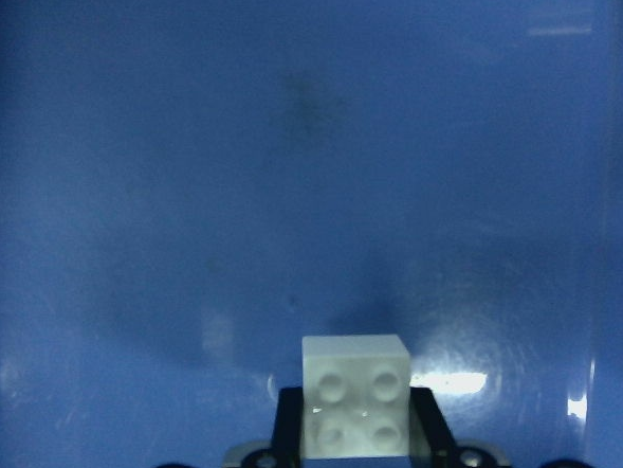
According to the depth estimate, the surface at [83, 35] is 15 cm from the camera.
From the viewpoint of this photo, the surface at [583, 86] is 16 cm away.
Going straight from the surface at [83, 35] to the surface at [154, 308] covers 9 cm.
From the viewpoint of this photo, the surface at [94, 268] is 16 cm away.
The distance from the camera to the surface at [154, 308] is 16 cm.
